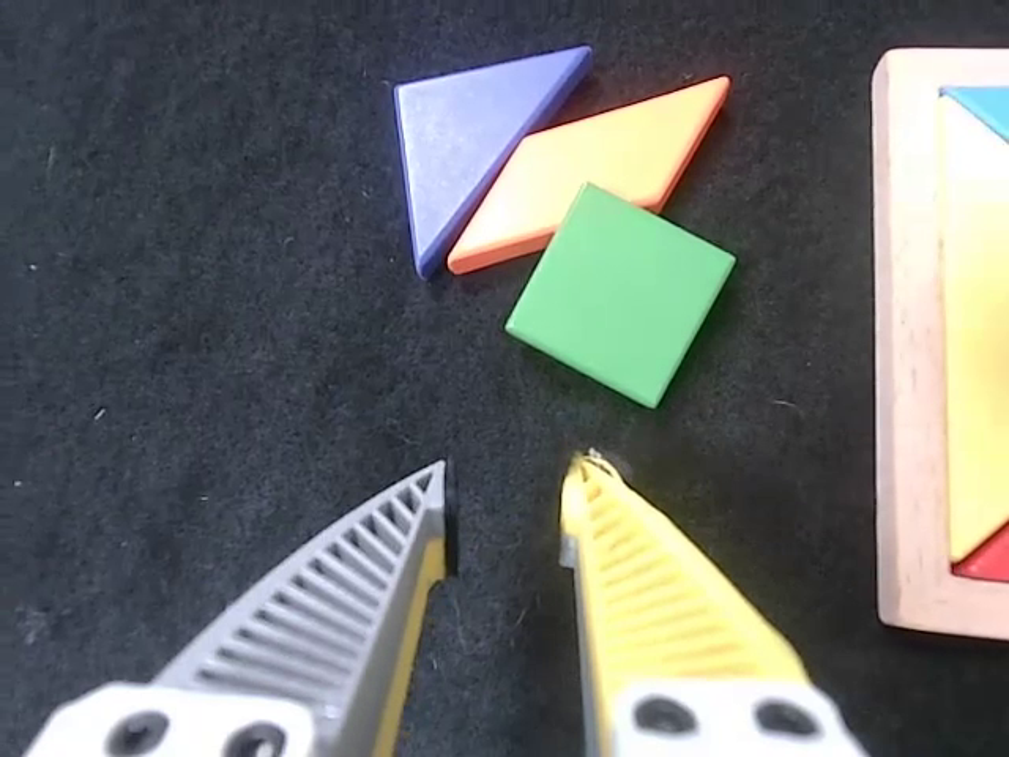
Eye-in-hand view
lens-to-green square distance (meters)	0.145
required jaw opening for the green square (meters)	0.035
